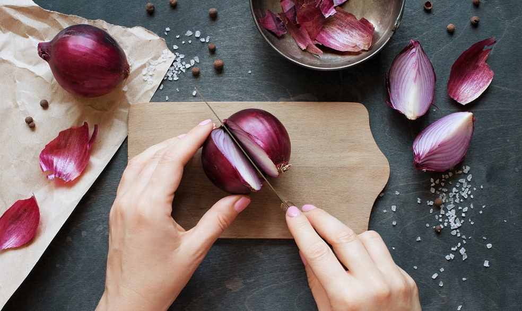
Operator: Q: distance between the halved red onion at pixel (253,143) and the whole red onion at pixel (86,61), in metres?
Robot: roughly 0.157 m
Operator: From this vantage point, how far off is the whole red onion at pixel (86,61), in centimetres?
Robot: Somewhere near 45.1 cm.
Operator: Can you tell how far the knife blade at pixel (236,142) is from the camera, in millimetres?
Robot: The knife blade at pixel (236,142) sits about 442 mm away.
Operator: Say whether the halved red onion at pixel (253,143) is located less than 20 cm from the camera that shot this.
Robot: No.
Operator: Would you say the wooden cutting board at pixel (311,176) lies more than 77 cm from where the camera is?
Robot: No.
